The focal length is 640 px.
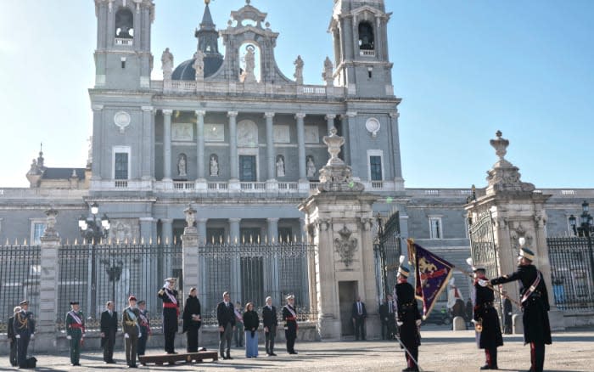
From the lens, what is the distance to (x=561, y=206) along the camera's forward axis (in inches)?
1825

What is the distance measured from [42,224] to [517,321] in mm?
32352

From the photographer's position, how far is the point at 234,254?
1862 cm

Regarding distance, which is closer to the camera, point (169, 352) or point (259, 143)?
point (169, 352)

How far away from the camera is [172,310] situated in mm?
13312

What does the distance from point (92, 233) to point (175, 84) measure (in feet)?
65.8

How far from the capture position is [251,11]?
4503 centimetres

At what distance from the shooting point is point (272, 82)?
145 feet

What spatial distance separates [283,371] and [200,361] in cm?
342

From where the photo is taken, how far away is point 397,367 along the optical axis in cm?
998

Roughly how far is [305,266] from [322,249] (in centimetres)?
1803

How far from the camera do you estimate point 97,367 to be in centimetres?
1289

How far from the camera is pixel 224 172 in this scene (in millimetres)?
43469

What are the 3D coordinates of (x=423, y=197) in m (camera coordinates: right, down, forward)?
(8.89, 0.80, 45.12)

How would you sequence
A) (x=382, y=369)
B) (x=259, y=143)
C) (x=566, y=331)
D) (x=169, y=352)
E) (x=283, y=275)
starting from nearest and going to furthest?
(x=382, y=369) < (x=169, y=352) < (x=566, y=331) < (x=283, y=275) < (x=259, y=143)

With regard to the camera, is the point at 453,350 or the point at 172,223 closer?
the point at 453,350

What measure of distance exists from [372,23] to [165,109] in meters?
15.6

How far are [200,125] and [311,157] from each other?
830 cm

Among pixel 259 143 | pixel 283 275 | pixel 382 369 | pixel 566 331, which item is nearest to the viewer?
pixel 382 369

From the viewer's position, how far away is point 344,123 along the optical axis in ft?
143

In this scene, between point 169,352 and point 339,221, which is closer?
point 169,352

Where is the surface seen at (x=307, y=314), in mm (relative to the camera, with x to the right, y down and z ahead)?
(303, 3676, 18422)

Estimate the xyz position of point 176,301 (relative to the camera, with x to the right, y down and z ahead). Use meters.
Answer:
(-2.52, 2.41, 13.41)
